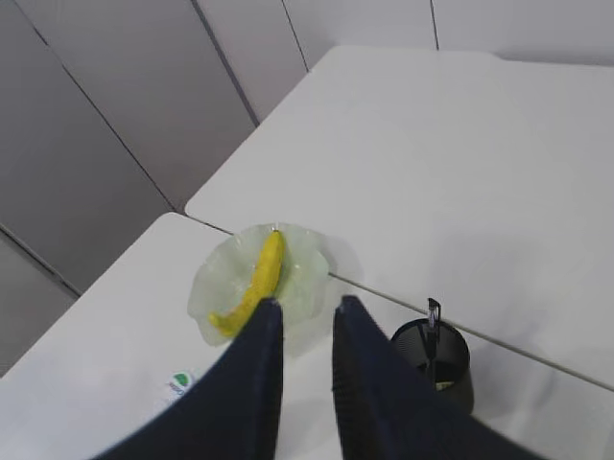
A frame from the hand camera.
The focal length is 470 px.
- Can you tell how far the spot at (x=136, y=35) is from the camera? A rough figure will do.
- ~143 centimeters
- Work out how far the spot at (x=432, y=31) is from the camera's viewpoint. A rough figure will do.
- ~105 centimeters
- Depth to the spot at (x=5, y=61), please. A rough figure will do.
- ~121 centimeters
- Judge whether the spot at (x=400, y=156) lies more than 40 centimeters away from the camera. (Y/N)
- Y
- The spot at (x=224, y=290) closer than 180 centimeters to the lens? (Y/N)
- Y
